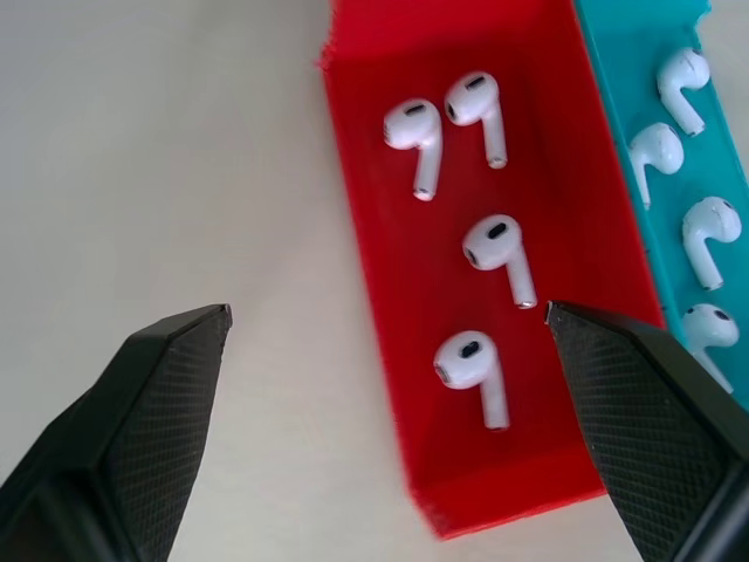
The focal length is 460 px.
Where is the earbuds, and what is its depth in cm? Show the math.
Pixel: (499, 245)
Edge pixels: (476, 269), (526, 258)
Size in pixels = √((526 - 476)² + (269 - 258)²) = 51 px
True size ≈ 2.0 cm
Depth = focal length × true size / size in pixels = 460 × 2.0 / 51 = 18.0 cm
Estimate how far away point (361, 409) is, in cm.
16.0
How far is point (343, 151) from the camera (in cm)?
17.9
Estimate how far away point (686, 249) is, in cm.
19.4
